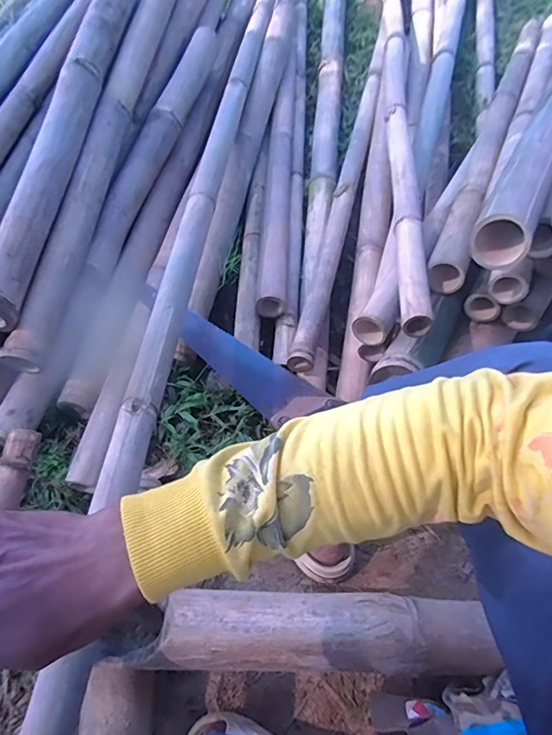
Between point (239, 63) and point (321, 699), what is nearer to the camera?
point (321, 699)

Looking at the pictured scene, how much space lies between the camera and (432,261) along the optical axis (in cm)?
73.9

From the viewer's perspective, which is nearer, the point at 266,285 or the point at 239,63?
the point at 266,285

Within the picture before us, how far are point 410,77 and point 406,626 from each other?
127.2 cm

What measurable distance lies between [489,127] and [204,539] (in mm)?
1058

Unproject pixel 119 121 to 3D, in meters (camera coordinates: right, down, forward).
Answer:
(-0.319, -0.491, 1.006)

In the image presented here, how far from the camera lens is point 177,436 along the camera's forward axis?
0.829 meters

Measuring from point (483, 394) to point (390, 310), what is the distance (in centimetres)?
47.2

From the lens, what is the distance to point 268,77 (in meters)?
1.273

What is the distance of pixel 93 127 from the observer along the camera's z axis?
960mm

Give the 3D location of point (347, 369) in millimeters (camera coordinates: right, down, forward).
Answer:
(134, 10, 891)

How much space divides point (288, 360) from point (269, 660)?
0.481 m

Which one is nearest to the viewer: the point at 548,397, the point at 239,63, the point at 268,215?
the point at 548,397

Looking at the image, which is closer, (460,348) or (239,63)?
(460,348)

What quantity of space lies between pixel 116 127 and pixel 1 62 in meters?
0.256

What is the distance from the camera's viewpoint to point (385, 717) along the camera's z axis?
1.646ft

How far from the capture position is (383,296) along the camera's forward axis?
0.746 metres

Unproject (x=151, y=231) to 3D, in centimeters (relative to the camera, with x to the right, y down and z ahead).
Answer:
(-26.4, -28.1, 102.1)

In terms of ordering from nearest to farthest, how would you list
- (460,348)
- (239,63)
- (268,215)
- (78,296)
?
(460,348)
(78,296)
(268,215)
(239,63)

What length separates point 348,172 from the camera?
113.6cm

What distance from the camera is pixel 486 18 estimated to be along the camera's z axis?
1.566 metres

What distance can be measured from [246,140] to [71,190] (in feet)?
1.496

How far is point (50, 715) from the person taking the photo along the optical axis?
1.258ft
